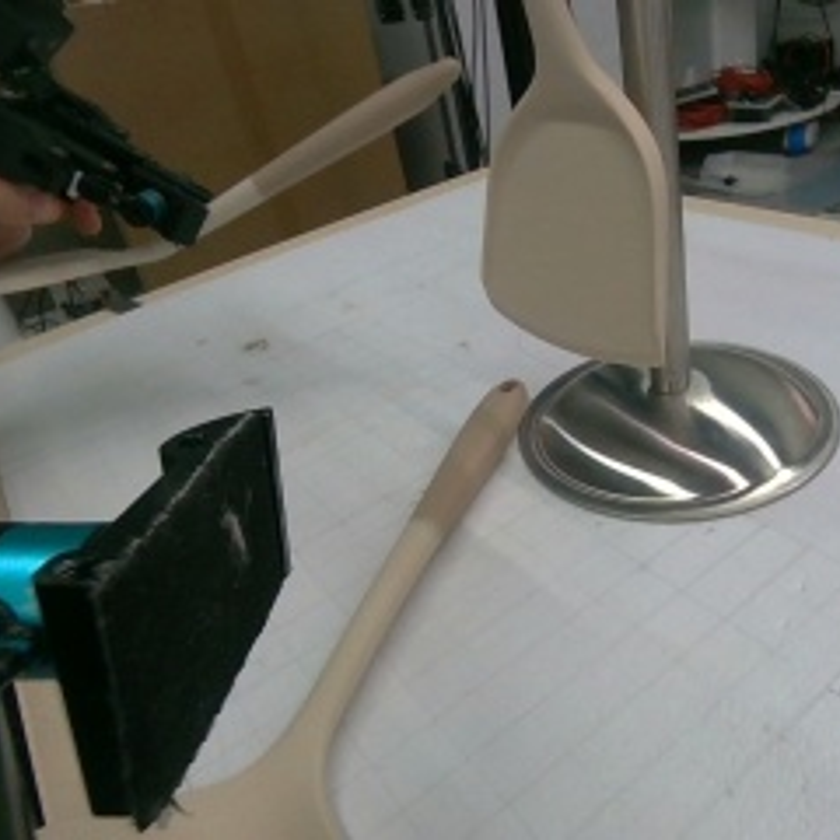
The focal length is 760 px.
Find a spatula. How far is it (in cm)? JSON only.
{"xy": [575, 260], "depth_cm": 27.7}
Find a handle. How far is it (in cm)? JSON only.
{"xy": [488, 428], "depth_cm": 35.6}
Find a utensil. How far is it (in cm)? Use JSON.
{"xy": [274, 803], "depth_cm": 21.9}
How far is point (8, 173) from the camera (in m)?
0.347
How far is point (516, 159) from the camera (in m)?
0.287
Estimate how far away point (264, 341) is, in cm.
53.2
